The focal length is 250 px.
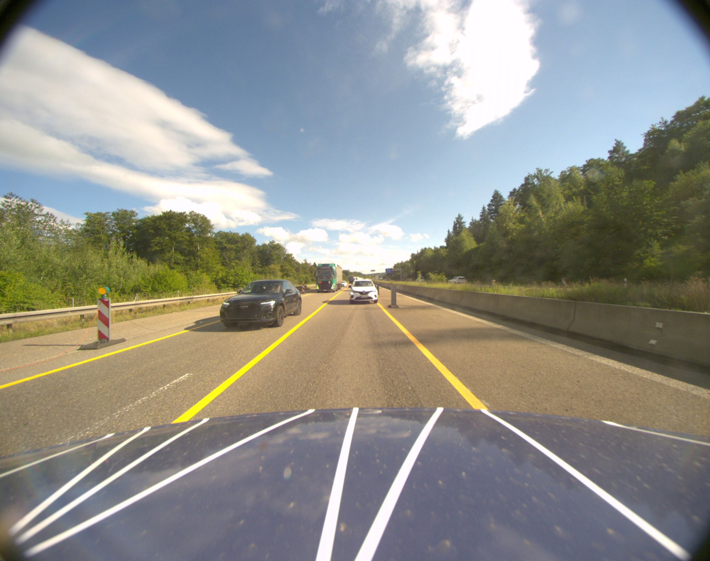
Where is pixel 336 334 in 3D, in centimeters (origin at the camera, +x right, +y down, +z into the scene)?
(-62, 158, 765)

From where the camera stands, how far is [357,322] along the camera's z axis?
9899mm

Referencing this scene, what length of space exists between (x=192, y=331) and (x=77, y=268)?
26686 mm

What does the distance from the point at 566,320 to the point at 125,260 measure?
3376 cm

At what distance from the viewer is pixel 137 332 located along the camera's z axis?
868 centimetres

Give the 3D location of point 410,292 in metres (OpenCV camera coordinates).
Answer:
(5.77, 0.95, 26.48)

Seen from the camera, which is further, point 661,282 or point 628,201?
point 628,201

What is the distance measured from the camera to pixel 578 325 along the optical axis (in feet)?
20.6

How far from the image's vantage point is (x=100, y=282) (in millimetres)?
23892

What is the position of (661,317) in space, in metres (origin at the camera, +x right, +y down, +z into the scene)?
(6.07, 0.68, 4.96)

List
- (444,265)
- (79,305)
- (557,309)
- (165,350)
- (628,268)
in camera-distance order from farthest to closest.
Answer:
(444,265), (628,268), (79,305), (557,309), (165,350)

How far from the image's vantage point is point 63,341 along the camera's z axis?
743cm

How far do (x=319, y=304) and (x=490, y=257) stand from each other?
157ft

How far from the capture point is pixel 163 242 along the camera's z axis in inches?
2680

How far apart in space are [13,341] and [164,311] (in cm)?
631

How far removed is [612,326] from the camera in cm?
542

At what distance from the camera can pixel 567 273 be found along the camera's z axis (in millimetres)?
33296

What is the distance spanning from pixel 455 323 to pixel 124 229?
99808 millimetres

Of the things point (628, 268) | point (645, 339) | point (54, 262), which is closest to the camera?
point (645, 339)

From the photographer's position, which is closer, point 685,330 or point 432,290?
point 685,330

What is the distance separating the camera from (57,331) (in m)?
8.38

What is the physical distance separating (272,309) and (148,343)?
135 inches

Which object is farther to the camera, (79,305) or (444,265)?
(444,265)
